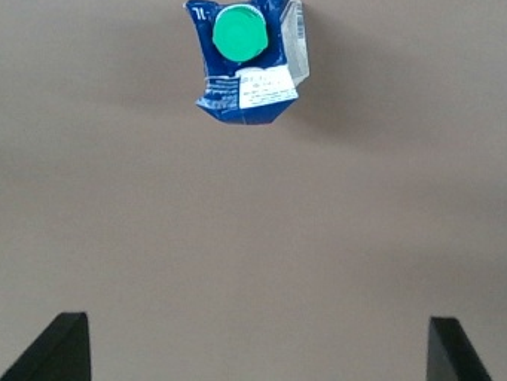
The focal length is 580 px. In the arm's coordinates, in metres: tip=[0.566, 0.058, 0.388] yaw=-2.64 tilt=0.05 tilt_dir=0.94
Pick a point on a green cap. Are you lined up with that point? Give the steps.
Green cap: at (241, 36)
Spot straight below the gripper: (304, 128)
Offset right in the picture ≈ -0.029 m
Offset up in the picture ≈ 0.085 m
Picture right, in the arm's axes = (cos(yaw), sin(yaw)) = (cos(-2.64), sin(-2.64)) = (-0.877, -0.481)
Picture up, in the arm's axes = (-sin(yaw), cos(yaw)) = (0.481, -0.877)
Move = offset right × picture right + offset up × picture up = -0.029 × (-0.877, -0.481) + 0.085 × (0.481, -0.877) = (0.066, -0.061) m
Goal = tip + move = (0.566, 0.058) + (0.066, -0.061) = (0.632, -0.003) m
Length of the move = √(0.066² + (-0.061)²) = 0.090 m
Lined up (within 0.02 m)? 0.090 ≥ 0.02, so no
